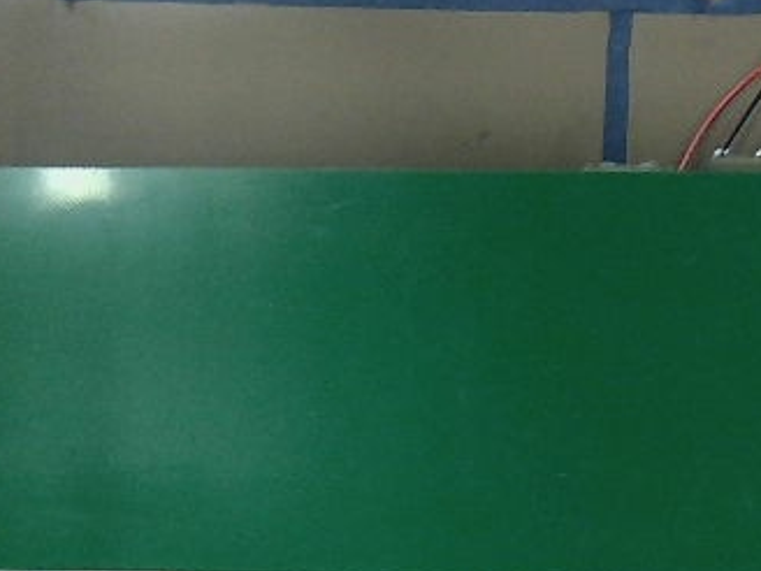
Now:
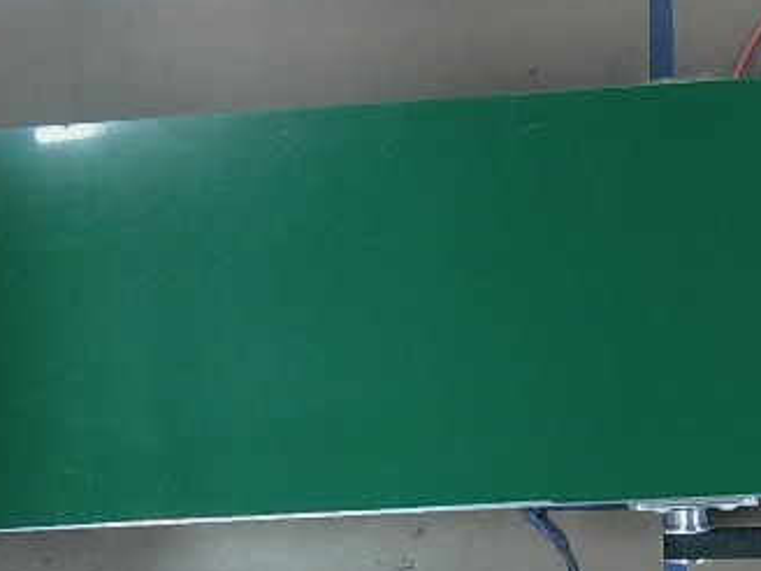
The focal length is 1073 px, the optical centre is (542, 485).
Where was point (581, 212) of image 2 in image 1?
[516, 293]
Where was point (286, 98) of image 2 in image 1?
[236, 142]
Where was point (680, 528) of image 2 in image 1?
out of view
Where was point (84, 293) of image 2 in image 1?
[10, 339]
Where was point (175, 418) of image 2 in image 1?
[94, 472]
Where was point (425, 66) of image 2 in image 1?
[378, 120]
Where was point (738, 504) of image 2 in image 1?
out of view
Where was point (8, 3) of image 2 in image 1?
out of view
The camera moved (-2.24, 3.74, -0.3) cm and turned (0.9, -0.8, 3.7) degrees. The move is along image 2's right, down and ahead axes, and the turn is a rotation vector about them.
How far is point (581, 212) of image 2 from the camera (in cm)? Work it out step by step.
Match in image 1: (516, 293)
Lens distortion: small
Corrected for the turn = (516, 293) rotated by (-0.9, 0.8, -3.7) degrees = (519, 312)
Shift in y = 312 − 212 = 100 px
Pixels from centre = 312 − 485 = -173 px
Depth = (focal length × move down − pixels from centre × move ahead) ÷ shift = (1073 × 3.74 − (-173) × (-0.3)) ÷ 100 = (4013.02 − 51.9) ÷ 100 = 3961.12 ÷ 100 = 39.6 cm
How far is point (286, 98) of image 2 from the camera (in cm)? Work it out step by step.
Match in image 1: (236, 142)
Lens distortion: small
Corrected for the turn = (236, 142) rotated by (-0.9, 0.8, -3.7) degrees = (233, 182)
Shift in y = 182 − 98 = 84 px
Pixels from centre = 182 − 485 = -303 px
Depth = (focal length × move down − pixels from centre × move ahead) ÷ shift = (1073 × 3.74 − (-303) × (-0.3)) ÷ 84 = (4013.02 − 90.9) ÷ 84 = 3922.12 ÷ 84 = 46.7 cm
